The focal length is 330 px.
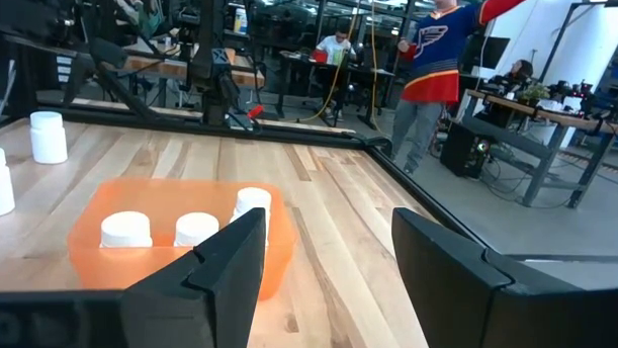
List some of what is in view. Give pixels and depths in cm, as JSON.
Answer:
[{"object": "basket", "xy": [96, 254], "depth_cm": 24.3}]

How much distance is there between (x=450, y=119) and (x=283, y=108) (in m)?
1.93

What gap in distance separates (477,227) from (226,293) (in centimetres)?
280.9

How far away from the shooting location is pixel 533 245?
2.42 meters

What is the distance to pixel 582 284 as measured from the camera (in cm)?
205.7

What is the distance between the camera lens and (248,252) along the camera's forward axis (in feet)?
0.27

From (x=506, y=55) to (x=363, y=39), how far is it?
1.61 metres

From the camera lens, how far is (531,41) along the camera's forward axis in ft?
11.64

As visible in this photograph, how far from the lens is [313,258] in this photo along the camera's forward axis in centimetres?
39.0

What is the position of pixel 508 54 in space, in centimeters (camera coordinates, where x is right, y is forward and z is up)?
(220.0, 361.7, 132.3)

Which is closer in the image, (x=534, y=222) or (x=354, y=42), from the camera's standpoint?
(x=534, y=222)

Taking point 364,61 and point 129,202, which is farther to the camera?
point 364,61

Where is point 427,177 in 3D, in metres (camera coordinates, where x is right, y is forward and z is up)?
(1.184, 3.310, -0.035)

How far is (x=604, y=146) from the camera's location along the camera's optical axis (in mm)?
3008

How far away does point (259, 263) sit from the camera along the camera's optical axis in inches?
3.78

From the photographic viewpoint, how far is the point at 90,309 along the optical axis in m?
0.04

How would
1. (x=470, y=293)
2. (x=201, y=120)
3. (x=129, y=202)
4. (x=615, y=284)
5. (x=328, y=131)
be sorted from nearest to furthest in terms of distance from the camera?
(x=470, y=293) < (x=129, y=202) < (x=201, y=120) < (x=328, y=131) < (x=615, y=284)

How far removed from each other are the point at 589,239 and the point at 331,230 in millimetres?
3172
